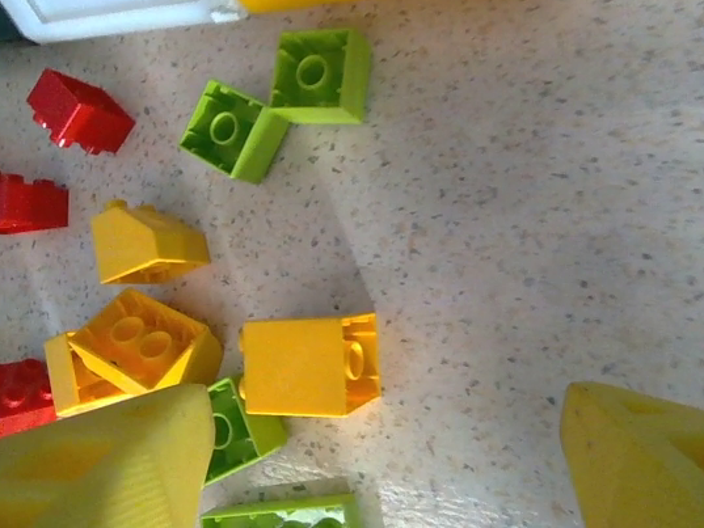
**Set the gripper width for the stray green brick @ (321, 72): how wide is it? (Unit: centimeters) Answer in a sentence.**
A grasp on the stray green brick @ (321, 72) requires a jaw opening of about 3.7 centimeters.

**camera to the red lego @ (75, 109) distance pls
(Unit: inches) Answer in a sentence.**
Seen from the camera, the red lego @ (75, 109) lies at a depth of 8.8 inches.

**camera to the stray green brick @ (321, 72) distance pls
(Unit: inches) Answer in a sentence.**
From the viewpoint of this photo, the stray green brick @ (321, 72) is 7.7 inches away.

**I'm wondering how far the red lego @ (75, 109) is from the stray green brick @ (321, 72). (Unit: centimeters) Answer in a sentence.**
The distance separating the stray green brick @ (321, 72) and the red lego @ (75, 109) is roughly 11.5 centimeters.

